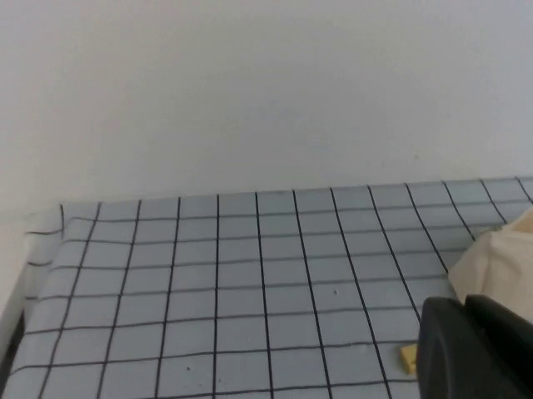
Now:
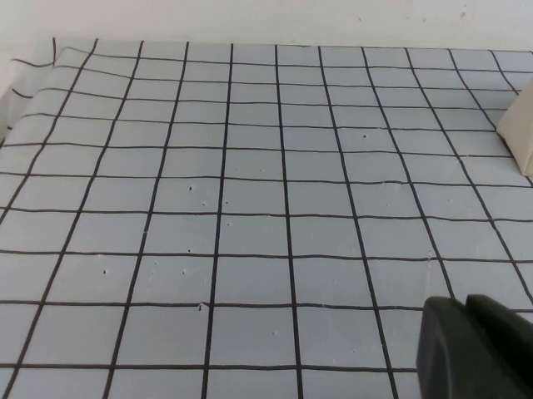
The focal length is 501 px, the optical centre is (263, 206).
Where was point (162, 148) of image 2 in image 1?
[162, 323]
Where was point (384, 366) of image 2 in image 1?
out of view
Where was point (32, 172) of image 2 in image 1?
[54, 362]
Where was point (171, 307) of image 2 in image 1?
out of view
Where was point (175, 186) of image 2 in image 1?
[175, 366]
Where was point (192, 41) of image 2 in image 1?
[184, 195]
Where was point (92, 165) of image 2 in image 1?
[104, 351]
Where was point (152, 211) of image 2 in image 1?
[157, 396]
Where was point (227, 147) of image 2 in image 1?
[218, 316]
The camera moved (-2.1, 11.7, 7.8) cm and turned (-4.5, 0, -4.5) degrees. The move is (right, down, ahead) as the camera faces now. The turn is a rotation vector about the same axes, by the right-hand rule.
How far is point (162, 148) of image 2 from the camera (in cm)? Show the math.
In image 1: (162, 323)
Lens distortion: small
Corrected for the turn = (162, 323) rotated by (4.5, 0, 4.5) degrees = (156, 274)
Parallax in y = 274 - 148 = 126 px
Pixels from centre = 274 - 206 = 68 px
Depth = (focal length × move down - pixels from centre × move ahead) / parallax = (501 × 11.7 - 68 × 7.8) / 126 = (5861.7 - 530.4) / 126 = 5331.3 / 126 = 42.3 cm
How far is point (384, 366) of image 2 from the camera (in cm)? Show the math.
In image 1: out of view, so can't triangulate
Estimated depth ≈ 27.3 cm
